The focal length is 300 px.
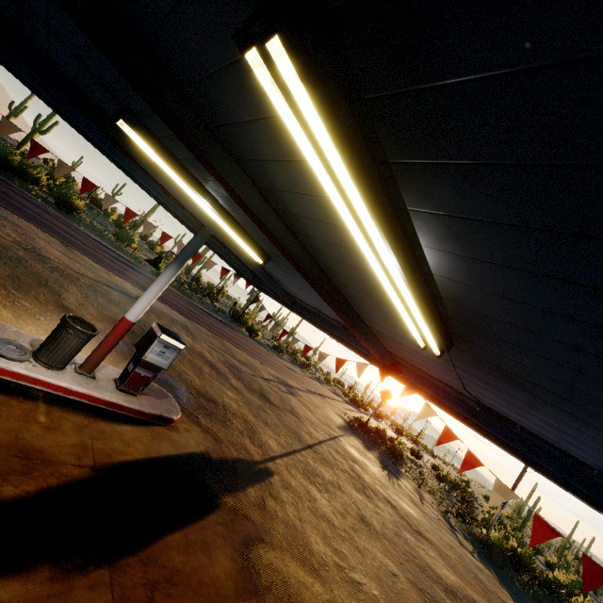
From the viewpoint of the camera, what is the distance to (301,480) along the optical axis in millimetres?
9531

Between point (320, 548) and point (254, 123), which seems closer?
point (254, 123)

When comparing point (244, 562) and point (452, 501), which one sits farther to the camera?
point (452, 501)

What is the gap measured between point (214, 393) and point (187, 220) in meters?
6.15

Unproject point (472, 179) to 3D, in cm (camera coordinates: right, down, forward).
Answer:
(74, -53, 130)

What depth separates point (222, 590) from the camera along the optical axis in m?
4.24

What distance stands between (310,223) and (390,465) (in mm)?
25776

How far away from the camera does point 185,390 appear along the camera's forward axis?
9531 millimetres

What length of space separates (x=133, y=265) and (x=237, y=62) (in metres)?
24.2

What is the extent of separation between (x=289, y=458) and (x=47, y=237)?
13465mm

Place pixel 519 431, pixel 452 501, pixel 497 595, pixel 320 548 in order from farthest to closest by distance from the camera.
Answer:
pixel 452 501, pixel 497 595, pixel 320 548, pixel 519 431

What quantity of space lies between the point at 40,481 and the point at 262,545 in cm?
395

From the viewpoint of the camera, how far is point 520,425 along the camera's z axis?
4035 mm

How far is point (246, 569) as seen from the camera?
195 inches

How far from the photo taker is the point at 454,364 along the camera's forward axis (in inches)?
146

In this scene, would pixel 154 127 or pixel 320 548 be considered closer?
pixel 154 127

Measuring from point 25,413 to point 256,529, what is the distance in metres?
4.56

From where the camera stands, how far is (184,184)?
4402mm

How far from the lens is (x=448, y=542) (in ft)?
50.1

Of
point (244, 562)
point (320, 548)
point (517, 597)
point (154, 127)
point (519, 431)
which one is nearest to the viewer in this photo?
point (154, 127)

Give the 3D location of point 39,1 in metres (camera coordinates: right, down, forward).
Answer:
(-2.43, -2.77, 2.79)

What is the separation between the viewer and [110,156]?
7.00 metres

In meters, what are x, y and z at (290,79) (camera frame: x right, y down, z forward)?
(-0.04, -0.89, 1.21)
